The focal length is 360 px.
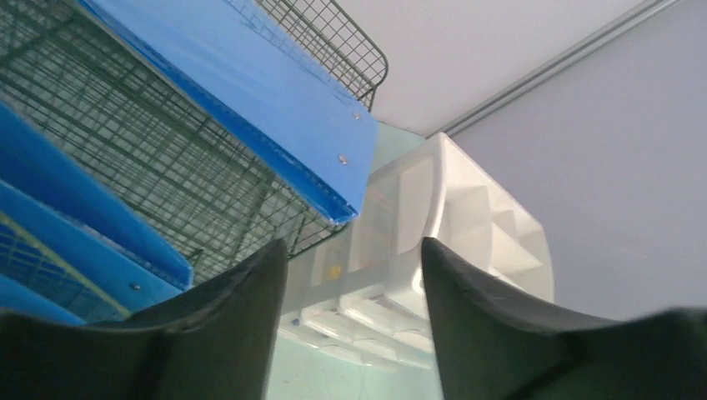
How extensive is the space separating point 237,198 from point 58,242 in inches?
11.13

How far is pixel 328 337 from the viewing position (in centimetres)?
47.1

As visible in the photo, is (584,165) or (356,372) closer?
(356,372)

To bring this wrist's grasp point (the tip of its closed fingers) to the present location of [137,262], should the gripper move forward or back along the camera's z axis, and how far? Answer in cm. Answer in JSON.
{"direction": "forward", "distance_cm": 7.5}

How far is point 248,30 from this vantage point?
0.876 feet

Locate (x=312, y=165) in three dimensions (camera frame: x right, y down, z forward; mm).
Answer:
(-29, -24, 239)

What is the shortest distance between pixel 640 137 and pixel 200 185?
793 millimetres

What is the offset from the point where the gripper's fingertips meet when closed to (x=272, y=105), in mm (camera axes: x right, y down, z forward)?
(-55, -84, 95)

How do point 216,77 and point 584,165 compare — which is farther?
point 584,165

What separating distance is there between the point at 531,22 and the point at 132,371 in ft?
2.562

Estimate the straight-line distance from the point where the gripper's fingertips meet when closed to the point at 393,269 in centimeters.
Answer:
18.0

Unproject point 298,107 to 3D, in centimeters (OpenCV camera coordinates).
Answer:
(-4.2, -6.9, 26.4)

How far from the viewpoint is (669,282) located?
64.7cm

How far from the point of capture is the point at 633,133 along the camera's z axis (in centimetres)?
69.6

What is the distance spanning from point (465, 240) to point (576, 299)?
508 millimetres

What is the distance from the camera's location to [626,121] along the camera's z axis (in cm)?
70.4

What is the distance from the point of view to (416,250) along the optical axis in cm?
31.2

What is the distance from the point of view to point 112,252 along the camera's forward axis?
8.40 inches

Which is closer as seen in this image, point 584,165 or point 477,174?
point 477,174

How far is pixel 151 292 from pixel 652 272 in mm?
815

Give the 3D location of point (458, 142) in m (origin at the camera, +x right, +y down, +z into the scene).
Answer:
(0.271, -0.157, 0.945)

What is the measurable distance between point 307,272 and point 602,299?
631 mm

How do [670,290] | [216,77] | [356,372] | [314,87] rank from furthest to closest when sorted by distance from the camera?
[670,290] > [356,372] > [314,87] > [216,77]

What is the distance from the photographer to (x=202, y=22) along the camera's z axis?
0.238 metres

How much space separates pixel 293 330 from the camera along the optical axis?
45.2 cm

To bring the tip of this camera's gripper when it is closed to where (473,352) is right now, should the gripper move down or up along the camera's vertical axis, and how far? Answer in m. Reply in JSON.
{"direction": "down", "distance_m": 0.023}

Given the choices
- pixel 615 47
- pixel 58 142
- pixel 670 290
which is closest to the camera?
pixel 58 142
